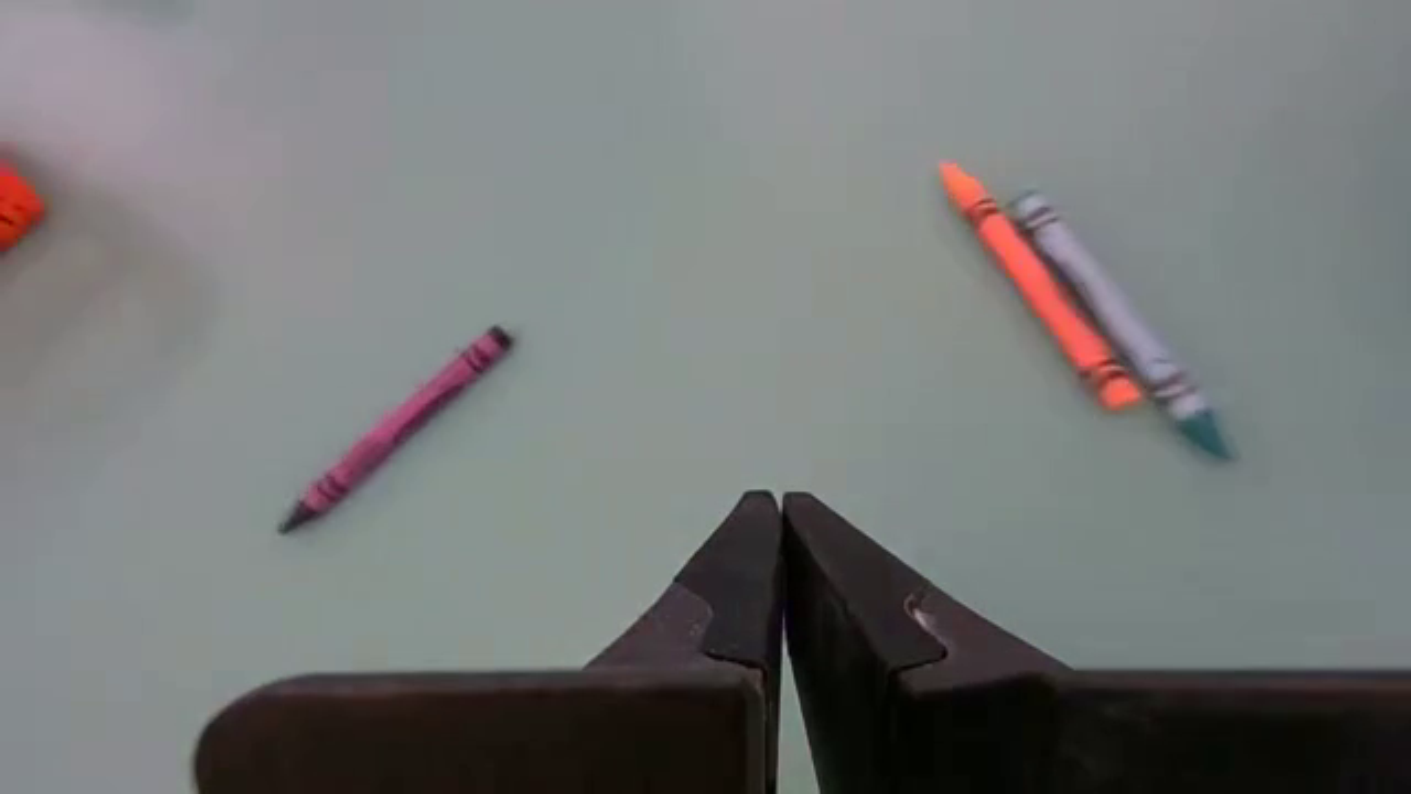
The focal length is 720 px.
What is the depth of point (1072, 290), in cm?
21.3
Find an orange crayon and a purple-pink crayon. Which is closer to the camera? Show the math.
Orange crayon: pixel (1090, 353), depth ≈ 20.4 cm
Purple-pink crayon: pixel (400, 426), depth ≈ 24.0 cm
Depths: 20.4 < 24.0
Closer to the camera: orange crayon
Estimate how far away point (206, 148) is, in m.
0.327
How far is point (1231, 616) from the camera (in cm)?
17.8
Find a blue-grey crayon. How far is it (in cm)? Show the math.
Location: (1173, 389)
Endpoints: (1019, 196), (1226, 457)
Apparent size = sqrt((1226 - 1019)^2 + (457 - 196)^2) = 333 px
Actual size ≈ 9.7 cm
Depth = focal length * actual size / apparent size = 720 * 9.7 / 333 = 21.0 cm
